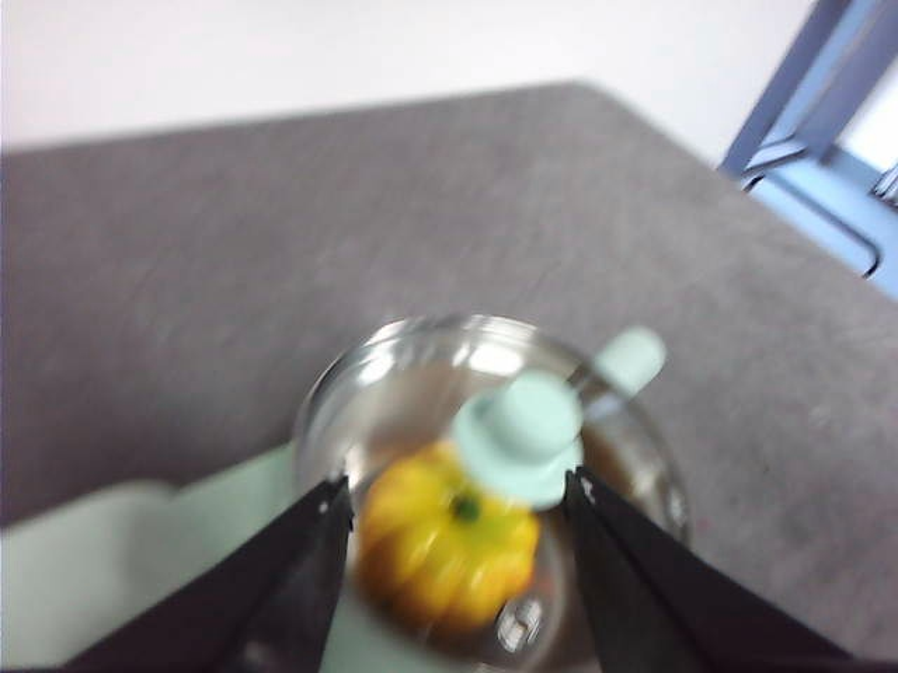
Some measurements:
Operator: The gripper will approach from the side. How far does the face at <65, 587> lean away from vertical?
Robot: 90 degrees
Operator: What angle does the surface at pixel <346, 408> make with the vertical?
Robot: 31 degrees
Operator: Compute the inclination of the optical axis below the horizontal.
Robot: 45 degrees
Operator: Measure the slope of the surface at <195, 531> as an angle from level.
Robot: 47 degrees
